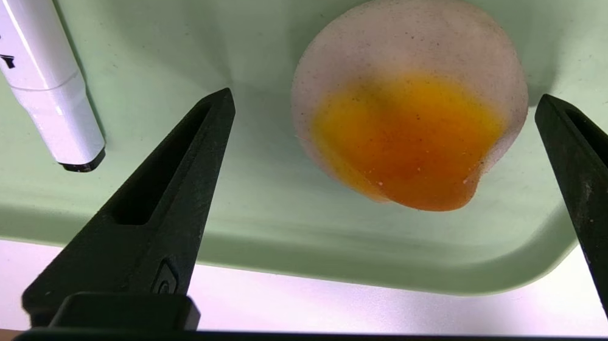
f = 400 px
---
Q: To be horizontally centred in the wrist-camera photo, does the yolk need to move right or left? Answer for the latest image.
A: Left.
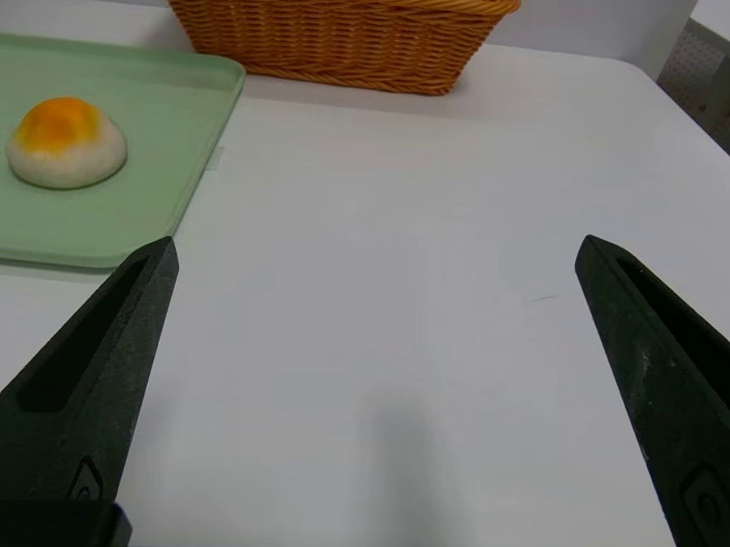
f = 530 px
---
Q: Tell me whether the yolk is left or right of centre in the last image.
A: Left.
